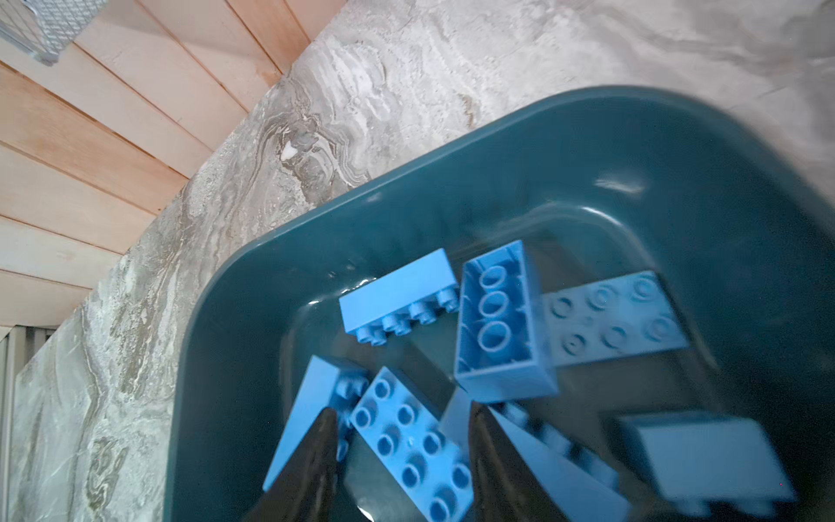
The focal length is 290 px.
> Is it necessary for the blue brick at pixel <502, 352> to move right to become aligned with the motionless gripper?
no
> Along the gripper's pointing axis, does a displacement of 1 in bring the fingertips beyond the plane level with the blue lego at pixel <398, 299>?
no
